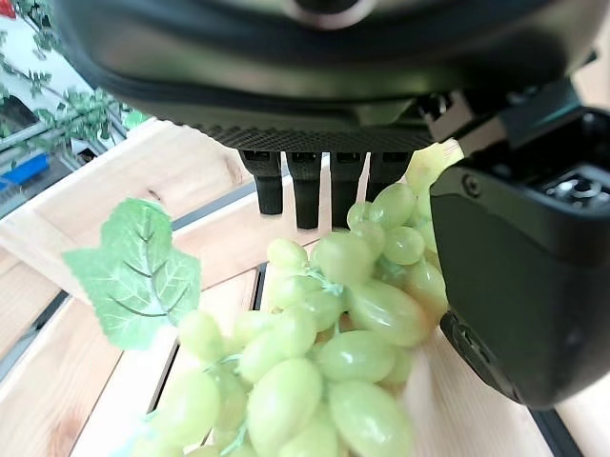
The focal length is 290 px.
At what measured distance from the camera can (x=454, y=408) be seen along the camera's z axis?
0.362ft

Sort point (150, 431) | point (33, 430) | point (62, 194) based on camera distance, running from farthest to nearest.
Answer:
1. point (62, 194)
2. point (33, 430)
3. point (150, 431)

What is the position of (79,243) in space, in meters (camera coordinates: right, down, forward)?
(-0.206, 0.005, 0.247)

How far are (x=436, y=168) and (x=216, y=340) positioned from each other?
0.132m

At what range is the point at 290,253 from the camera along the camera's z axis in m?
0.160

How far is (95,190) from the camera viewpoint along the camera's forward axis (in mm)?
233

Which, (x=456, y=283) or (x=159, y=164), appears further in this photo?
(x=159, y=164)

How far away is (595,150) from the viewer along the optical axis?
5.3 cm

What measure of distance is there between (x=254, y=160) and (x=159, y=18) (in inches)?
2.60

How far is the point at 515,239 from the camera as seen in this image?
61 mm

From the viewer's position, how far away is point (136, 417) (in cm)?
18.7

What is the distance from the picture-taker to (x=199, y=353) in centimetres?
12.4

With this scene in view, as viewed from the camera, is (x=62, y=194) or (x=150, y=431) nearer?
(x=150, y=431)

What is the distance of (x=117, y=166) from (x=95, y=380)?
0.170 m

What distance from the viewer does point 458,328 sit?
9.8 centimetres

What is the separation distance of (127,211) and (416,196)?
6.42 inches

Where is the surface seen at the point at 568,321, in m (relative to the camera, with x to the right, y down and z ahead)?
(0.052, 0.018, 0.061)

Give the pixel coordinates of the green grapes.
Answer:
(356, 357)
